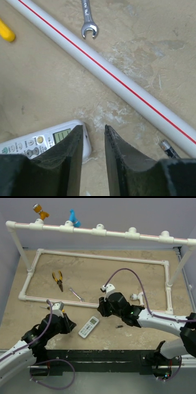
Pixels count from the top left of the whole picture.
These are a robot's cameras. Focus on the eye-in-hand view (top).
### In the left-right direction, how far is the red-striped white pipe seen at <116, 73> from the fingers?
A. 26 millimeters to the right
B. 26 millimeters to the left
A. 26 millimeters to the right

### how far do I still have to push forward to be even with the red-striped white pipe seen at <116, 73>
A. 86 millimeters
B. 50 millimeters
A. 86 millimeters

